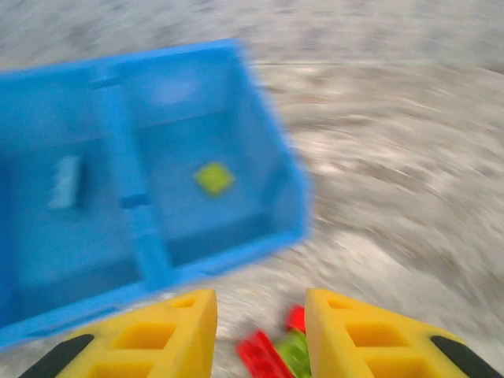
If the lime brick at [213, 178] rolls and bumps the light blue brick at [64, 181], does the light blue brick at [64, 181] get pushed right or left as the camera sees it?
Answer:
left
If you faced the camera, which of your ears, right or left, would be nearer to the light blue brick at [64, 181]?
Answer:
right
